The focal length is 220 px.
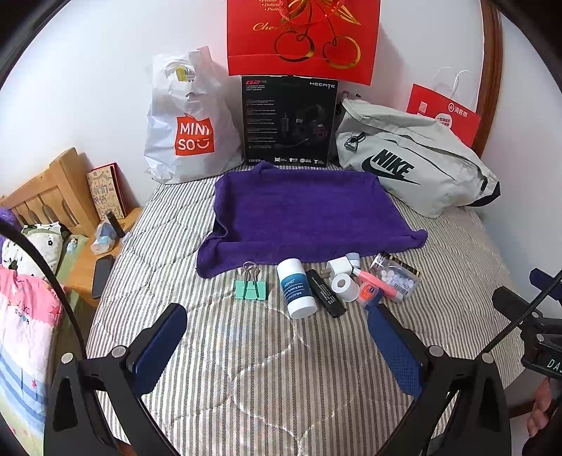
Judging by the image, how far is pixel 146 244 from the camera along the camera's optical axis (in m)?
0.350

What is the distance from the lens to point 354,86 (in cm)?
42.4

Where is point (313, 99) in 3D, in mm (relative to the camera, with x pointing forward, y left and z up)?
(390, -78, 316)

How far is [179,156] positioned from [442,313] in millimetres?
580

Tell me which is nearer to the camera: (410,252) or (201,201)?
(410,252)

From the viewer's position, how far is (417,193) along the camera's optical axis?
15.30 inches

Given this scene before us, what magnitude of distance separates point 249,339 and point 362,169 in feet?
1.424

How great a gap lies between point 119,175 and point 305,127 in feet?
2.179

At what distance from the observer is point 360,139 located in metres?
0.445

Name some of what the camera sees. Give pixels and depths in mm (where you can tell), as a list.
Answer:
- red gift bag (302,35)
- white tape roll (345,287): 263 mm
- black headset box (287,120): 433 mm
- pink tube (377,285): 282 mm
- purple towel (302,214): 395 mm
- white Miniso bag (186,122): 356 mm

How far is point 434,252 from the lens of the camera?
0.340 meters

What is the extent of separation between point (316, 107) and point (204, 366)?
519 millimetres

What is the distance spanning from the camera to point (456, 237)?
1.213ft

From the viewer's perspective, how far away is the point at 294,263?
287 mm

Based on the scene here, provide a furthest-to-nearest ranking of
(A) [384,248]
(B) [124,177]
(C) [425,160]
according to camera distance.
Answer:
(B) [124,177]
(C) [425,160]
(A) [384,248]

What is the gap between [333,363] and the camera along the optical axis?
225 mm

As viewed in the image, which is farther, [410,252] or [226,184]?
[226,184]

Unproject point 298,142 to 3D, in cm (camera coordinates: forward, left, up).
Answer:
(47.6, -5.0, 24.3)
